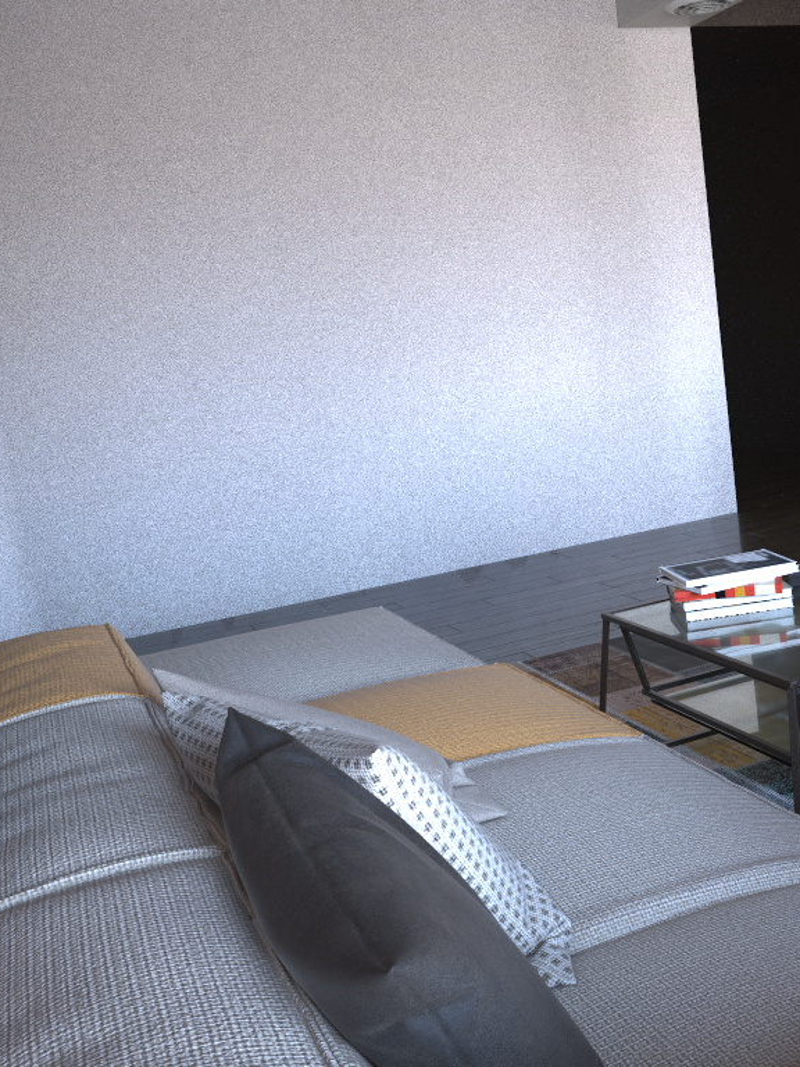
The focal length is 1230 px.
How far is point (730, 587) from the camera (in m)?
2.84
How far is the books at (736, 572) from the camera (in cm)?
284.0
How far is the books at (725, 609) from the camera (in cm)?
285.7
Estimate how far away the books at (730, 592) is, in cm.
282.6
